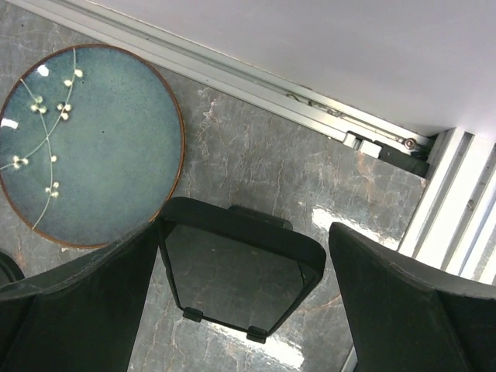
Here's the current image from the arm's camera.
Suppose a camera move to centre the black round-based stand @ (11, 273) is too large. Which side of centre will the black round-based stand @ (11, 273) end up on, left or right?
Right

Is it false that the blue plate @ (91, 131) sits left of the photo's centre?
No

